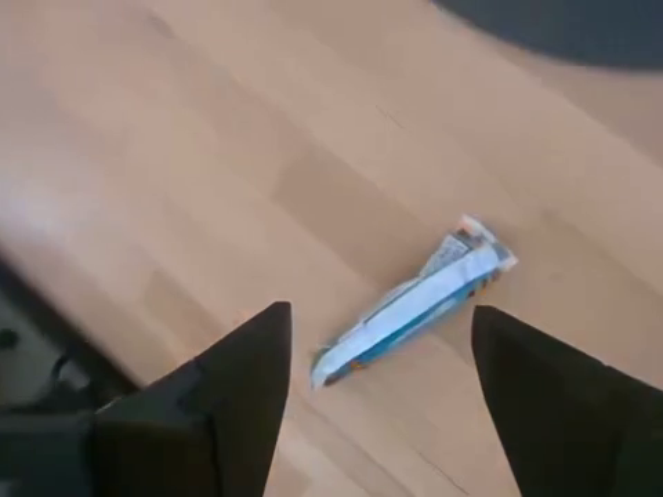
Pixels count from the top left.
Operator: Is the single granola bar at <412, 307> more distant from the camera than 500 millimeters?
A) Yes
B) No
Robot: B
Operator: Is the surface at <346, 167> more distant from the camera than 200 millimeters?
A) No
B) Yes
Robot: B
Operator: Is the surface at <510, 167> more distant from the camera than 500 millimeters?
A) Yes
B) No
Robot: B
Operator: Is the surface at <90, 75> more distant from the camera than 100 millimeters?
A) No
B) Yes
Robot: B
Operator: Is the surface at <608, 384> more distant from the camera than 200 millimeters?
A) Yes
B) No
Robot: B
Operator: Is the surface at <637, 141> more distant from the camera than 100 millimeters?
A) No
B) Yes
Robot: B
